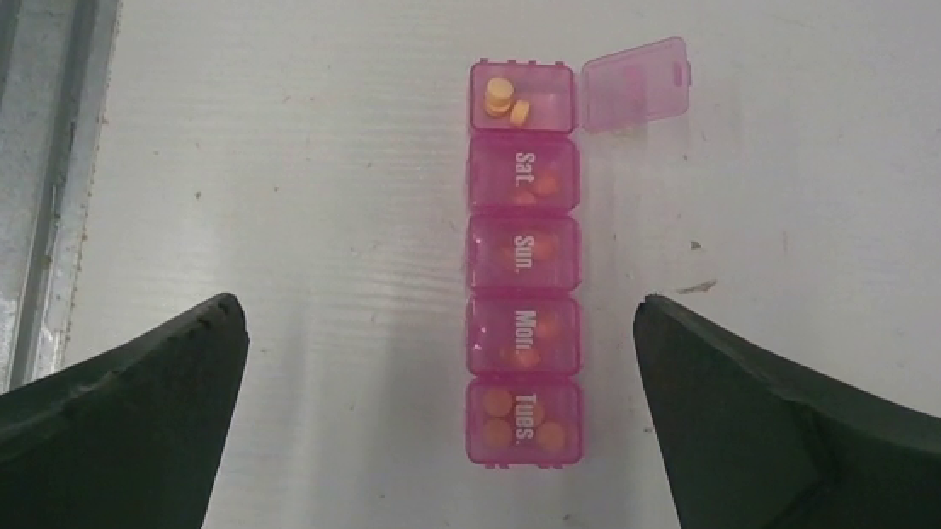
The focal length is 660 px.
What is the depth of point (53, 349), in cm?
23.7
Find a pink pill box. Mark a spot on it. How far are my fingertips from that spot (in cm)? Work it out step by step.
Where the fingertips would meet: pixel (442, 311), depth ≈ 14.9 cm
Pink pill box: pixel (523, 422), depth ≈ 21.6 cm
Forward = object depth - fingertip depth = 21.6 - 14.9 = 6.7 cm
Right of the fingertips ≈ 2.6 cm
Down from the fingertips ≈ 4.4 cm
Straight-line distance = √(forward² + right² + down²) = √(6.7² + 2.6² + 4.4²) = 8.4 cm
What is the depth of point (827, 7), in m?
0.278
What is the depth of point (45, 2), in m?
0.262
